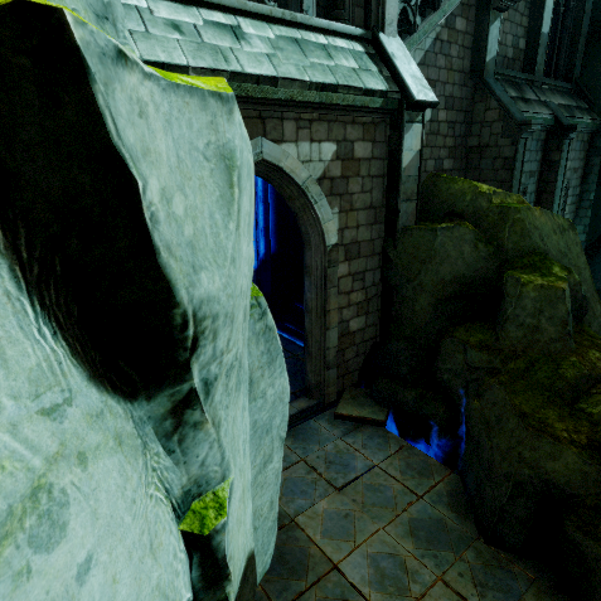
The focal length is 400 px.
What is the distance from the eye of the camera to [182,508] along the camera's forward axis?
1755 mm

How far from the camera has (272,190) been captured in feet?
37.0

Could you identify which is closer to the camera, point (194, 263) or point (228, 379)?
point (194, 263)

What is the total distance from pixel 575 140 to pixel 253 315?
53.8ft

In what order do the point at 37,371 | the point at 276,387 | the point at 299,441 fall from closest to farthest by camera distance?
the point at 37,371, the point at 276,387, the point at 299,441

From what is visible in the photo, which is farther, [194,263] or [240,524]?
[240,524]

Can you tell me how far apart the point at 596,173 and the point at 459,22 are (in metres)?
9.33

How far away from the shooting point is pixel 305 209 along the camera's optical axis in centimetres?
733

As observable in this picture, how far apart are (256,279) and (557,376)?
7937mm

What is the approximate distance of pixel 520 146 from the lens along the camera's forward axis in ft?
37.3

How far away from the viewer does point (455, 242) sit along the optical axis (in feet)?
26.5

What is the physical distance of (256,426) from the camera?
12.8ft

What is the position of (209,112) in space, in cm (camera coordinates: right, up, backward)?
(-38, 79, -164)

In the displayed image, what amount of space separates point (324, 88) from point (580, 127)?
1056 centimetres

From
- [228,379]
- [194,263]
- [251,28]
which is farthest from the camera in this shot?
[251,28]

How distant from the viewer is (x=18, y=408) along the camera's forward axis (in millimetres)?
1054

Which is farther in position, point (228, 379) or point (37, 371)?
point (228, 379)

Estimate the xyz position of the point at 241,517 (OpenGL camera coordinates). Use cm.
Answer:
(-32, -114, -218)

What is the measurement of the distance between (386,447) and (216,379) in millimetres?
6659

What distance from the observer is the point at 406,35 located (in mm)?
9737

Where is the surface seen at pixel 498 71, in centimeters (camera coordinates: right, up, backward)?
(573, 670, -1173)

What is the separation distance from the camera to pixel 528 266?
752cm

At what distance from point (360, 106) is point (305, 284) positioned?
136 inches
